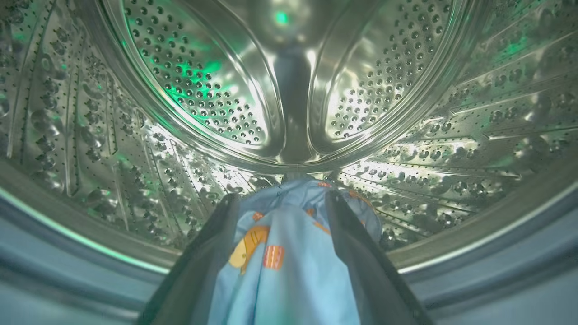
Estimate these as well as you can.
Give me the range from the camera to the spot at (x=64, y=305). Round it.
4in

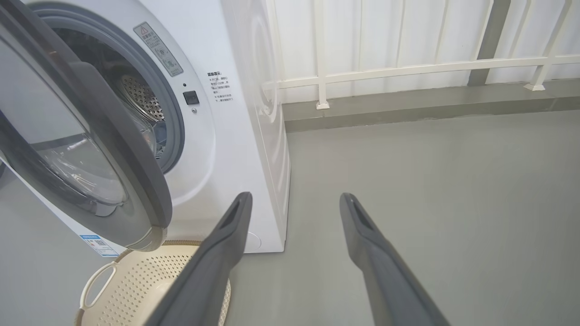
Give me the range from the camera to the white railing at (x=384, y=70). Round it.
46in

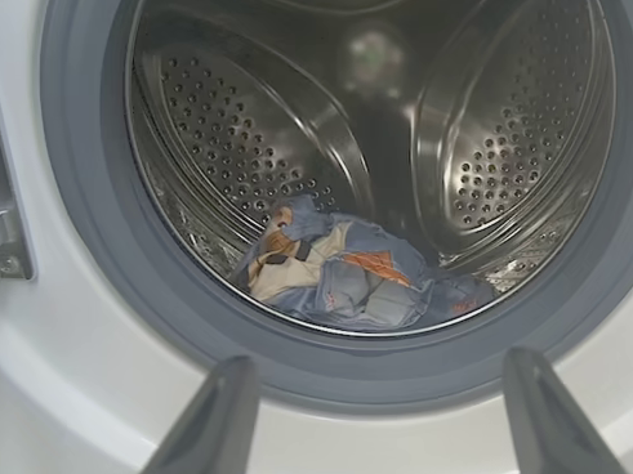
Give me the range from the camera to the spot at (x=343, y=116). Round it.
27in

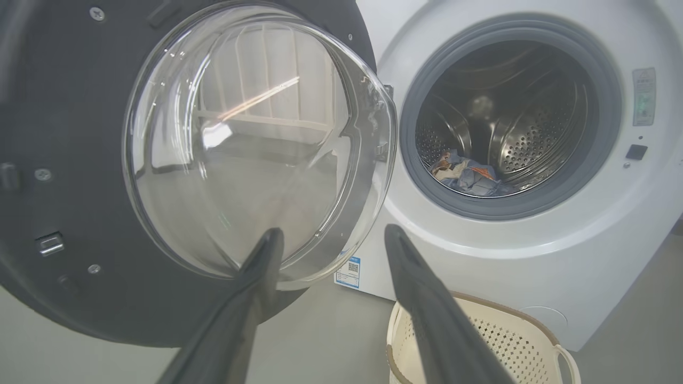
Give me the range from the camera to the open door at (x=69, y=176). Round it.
6in

